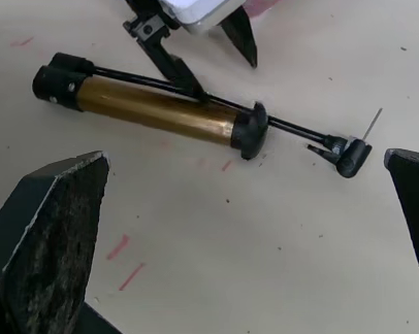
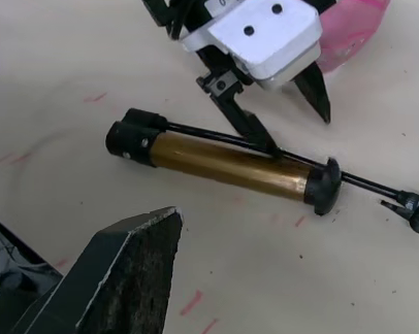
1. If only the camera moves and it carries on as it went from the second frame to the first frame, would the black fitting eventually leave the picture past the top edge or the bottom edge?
the top edge
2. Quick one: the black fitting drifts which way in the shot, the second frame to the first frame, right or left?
left
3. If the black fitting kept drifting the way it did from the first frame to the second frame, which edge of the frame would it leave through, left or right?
right
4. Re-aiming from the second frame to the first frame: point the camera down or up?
down
